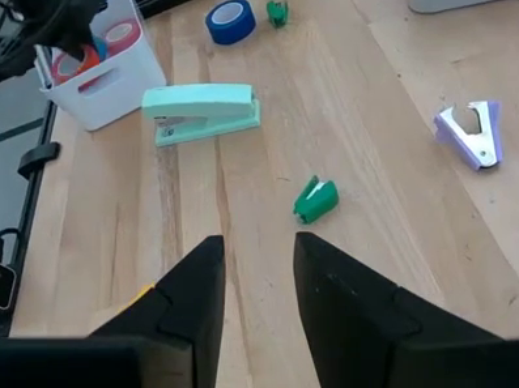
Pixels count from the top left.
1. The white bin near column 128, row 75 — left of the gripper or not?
yes
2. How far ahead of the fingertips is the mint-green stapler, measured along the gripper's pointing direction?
around 0.326 metres
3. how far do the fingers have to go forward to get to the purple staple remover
around 0.213 metres
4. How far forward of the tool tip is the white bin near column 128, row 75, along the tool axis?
around 0.399 metres
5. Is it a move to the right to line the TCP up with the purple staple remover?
yes
